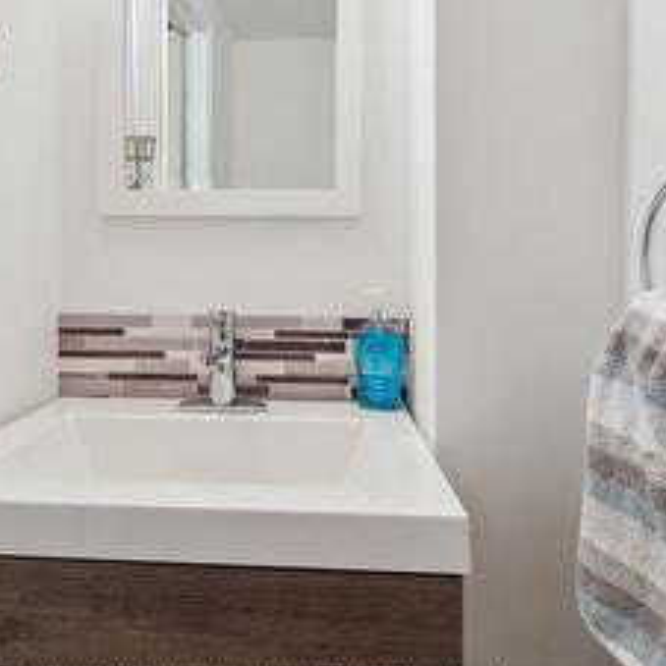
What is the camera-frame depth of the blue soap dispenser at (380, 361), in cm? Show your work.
Edge pixels: (380, 298), (379, 410)
Actual size across the line of sight ≈ 21.3 cm
Size in pixels = √((380 - 379)² + (410 - 298)²) = 112 px
Focal length ≈ 680 px
Distance from the camera = focal length · actual size / size in pixels = 680 · 21.3 / 112 = 129.3 cm
